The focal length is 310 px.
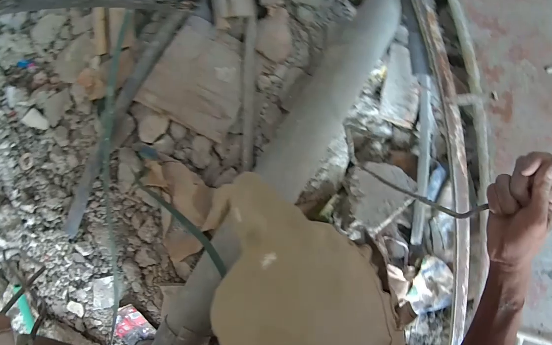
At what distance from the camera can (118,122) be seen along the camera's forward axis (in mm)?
473

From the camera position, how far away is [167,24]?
0.482 meters

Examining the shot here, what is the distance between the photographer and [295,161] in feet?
1.541

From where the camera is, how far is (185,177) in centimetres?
52.0

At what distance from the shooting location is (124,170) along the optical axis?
1.633 ft

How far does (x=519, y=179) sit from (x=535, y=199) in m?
0.028

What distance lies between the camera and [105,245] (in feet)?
1.618

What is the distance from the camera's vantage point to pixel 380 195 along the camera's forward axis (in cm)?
59.7

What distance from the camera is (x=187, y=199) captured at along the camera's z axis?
516 millimetres

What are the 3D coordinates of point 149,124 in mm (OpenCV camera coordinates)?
(-224, -89, 505)

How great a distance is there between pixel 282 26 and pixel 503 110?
0.470 m

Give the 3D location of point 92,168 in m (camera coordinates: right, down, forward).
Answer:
(-0.313, -0.014, 0.454)

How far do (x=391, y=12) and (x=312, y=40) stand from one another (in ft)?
0.575

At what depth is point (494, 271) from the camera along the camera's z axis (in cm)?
27.4

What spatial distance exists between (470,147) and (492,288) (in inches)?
20.91

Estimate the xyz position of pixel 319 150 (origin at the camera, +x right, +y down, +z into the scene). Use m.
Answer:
(0.071, -0.036, 0.499)

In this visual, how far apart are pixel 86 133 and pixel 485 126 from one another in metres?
0.782
